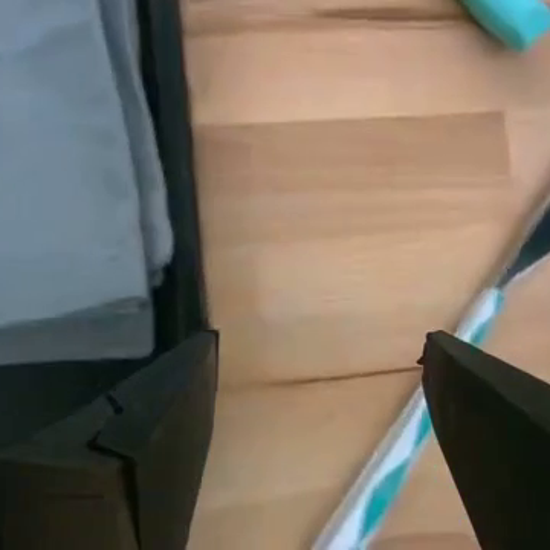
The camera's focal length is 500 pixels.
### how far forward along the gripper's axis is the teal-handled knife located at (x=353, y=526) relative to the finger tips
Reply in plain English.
The approach depth from the fingertips to the teal-handled knife located at (x=353, y=526) is about 3.6 cm.

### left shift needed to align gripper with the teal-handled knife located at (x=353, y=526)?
No.

